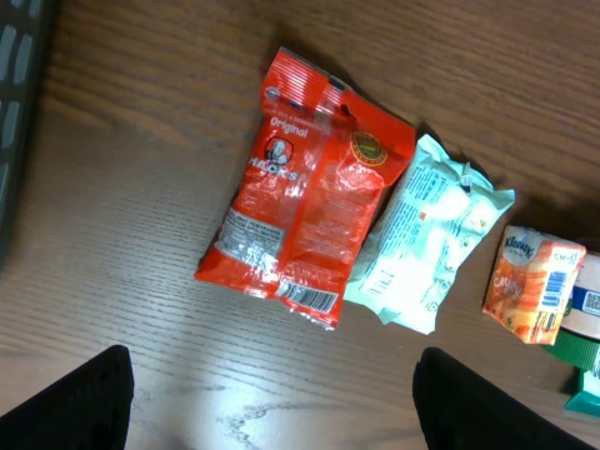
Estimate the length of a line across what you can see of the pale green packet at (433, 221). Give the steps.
Actual size ≈ 12.7 cm
Endpoints: (377, 312), (469, 165)
Size in pixels = √((469 − 377)² + (312 − 165)²) = 173 px
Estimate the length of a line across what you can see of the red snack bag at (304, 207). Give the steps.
Actual size ≈ 15.0 cm
Endpoints: (272, 297), (349, 88)
Size in pixels = √((349 − 272)² + (297 − 88)²) = 223 px
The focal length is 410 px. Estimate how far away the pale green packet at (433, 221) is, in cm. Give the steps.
Distance = focal length × actual size / size in pixels = 410 × 12.7 / 173 = 30.1 cm
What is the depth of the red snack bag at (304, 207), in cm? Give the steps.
Distance = focal length × actual size / size in pixels = 410 × 15.0 / 223 = 27.6 cm
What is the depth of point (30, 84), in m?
0.248
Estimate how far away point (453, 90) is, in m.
0.290
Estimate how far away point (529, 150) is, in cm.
30.4
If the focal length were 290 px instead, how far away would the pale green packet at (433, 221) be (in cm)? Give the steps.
Distance = focal length × actual size / size in pixels = 290 × 12.7 / 173 = 21.3 cm
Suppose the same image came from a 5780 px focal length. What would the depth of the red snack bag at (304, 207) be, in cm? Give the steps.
Distance = focal length × actual size / size in pixels = 5780 × 15.0 / 223 = 388.8 cm
